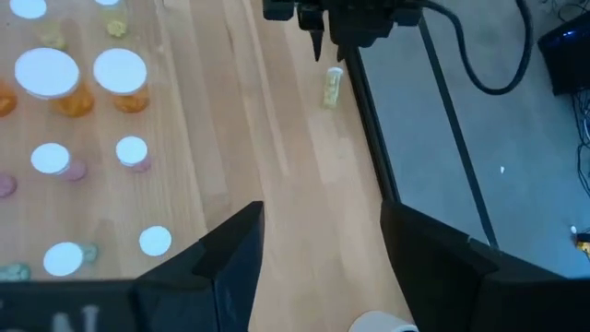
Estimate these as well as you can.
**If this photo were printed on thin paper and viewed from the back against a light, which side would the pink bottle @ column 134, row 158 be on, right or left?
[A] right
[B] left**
[A]

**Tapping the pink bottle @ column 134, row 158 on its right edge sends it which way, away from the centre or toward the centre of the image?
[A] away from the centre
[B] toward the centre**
[A]

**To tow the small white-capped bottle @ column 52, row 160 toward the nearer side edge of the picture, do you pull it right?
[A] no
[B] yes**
[A]

